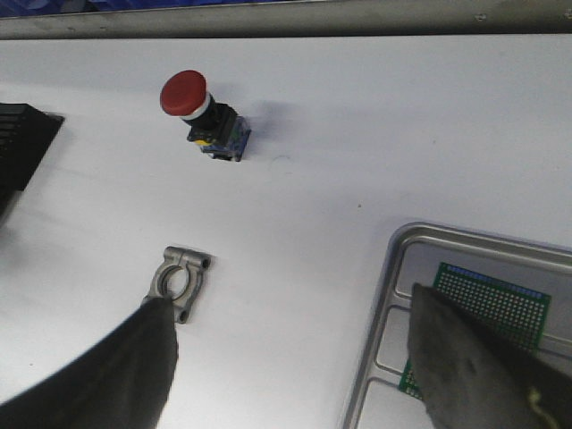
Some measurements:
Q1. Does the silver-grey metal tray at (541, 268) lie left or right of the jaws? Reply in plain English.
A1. Right, as far as I can tell.

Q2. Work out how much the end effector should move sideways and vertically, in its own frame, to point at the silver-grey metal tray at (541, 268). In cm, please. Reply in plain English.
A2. Move 14.2 centimeters right and 5.1 centimeters down.

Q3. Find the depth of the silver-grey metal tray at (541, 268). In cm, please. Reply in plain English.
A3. Roughly 25.1 centimeters.

